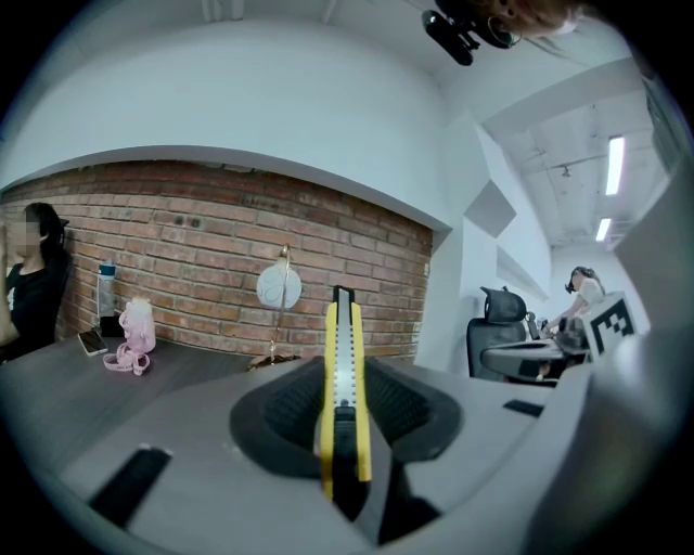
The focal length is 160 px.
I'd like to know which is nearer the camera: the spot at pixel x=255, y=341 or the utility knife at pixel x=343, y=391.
utility knife at pixel x=343, y=391
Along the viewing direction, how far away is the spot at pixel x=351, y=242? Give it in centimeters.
65.7
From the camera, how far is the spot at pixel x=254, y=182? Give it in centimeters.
51.3
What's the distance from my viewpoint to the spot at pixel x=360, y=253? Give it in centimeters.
67.2
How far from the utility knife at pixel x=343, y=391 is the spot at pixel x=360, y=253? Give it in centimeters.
60.3
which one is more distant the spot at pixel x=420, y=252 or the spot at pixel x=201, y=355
spot at pixel x=420, y=252
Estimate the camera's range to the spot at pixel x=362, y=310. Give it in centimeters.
67.7
